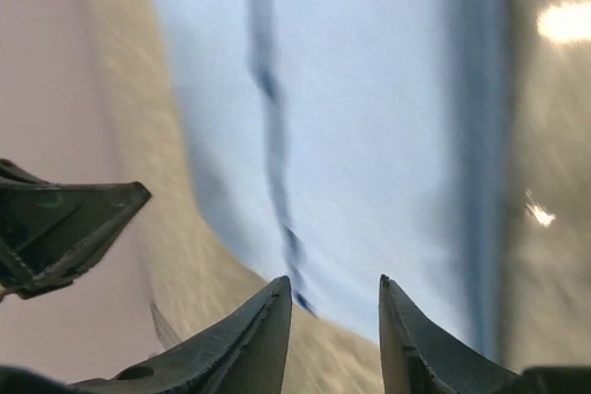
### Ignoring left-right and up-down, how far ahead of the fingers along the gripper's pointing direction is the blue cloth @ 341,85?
85 millimeters.

